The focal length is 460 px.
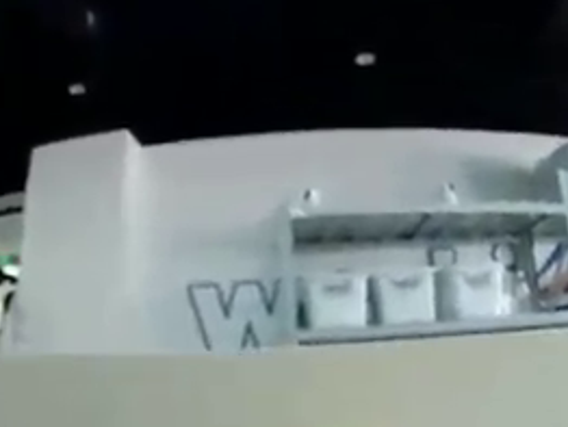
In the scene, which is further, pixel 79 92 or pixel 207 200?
pixel 207 200

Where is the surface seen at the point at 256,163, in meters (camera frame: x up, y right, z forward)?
(0.315, -0.168, 2.878)

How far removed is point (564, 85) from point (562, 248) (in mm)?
1035

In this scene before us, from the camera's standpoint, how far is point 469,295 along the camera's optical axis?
1945 mm

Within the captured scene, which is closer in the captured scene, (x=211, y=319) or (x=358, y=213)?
(x=358, y=213)

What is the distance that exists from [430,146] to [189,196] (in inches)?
61.11

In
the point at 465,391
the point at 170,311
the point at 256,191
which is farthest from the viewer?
the point at 256,191

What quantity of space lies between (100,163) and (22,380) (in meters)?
2.811

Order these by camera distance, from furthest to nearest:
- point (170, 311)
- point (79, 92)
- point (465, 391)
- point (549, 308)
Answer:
1. point (170, 311)
2. point (79, 92)
3. point (549, 308)
4. point (465, 391)

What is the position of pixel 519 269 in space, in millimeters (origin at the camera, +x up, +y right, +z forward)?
(-298, 1439, 2548)

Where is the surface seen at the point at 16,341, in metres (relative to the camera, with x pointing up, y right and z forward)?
(-0.671, -1.554, 2.258)

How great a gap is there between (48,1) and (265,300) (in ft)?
6.553

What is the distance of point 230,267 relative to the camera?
2.685m

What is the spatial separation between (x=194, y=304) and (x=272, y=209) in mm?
734

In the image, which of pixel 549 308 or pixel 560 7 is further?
pixel 549 308

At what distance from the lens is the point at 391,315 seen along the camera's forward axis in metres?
1.966

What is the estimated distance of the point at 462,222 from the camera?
2.336 m

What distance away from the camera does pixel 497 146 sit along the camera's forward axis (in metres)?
2.826

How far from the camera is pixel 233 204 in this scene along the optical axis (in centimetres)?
280.5

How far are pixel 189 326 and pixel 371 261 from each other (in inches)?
44.20

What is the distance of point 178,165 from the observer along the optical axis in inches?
114.77

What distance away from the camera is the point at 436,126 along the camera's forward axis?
2.856m

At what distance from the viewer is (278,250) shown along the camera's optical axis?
2699 millimetres
